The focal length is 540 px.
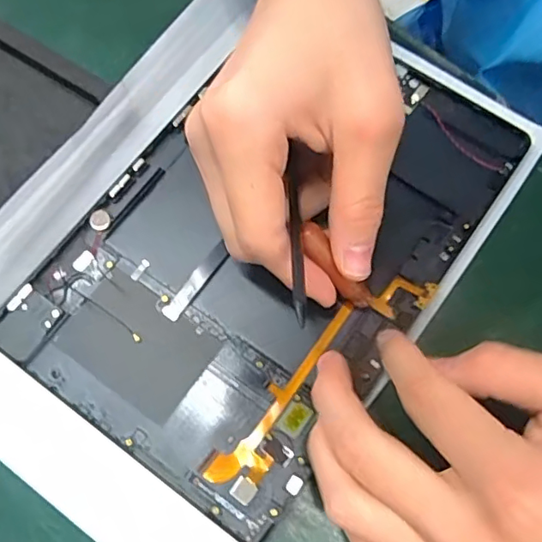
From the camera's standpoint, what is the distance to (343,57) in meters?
0.20

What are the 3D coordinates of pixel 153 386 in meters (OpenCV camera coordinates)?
(-0.052, 0.052, 0.243)

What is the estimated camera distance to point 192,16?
284 mm

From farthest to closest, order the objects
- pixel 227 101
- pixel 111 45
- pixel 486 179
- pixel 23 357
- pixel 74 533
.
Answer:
pixel 111 45 → pixel 486 179 → pixel 23 357 → pixel 74 533 → pixel 227 101

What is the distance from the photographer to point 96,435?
0.23m

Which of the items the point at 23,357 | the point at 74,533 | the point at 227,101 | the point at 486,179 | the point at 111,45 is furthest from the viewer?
the point at 111,45

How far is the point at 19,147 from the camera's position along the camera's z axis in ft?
0.91

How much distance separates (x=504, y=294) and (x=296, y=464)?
0.417ft

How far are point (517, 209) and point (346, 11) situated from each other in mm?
130

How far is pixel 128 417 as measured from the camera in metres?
0.24

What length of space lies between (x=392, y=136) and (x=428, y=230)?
0.244ft

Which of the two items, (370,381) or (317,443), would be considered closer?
(317,443)

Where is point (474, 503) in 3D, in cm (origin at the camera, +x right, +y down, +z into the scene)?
(6.5, 7.4, 16.9)

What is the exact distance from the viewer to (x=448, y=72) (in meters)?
0.30

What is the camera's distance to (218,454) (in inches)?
9.10

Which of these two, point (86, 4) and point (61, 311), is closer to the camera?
point (61, 311)

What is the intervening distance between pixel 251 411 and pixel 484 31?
276 millimetres

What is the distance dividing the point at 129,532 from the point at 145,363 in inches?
2.79

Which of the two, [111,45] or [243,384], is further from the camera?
[111,45]

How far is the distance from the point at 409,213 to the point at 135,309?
14.2cm

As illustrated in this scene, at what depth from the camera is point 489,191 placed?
0.27m

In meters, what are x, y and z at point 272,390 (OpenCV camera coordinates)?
(0.001, 0.054, 0.242)

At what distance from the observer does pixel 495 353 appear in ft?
0.67
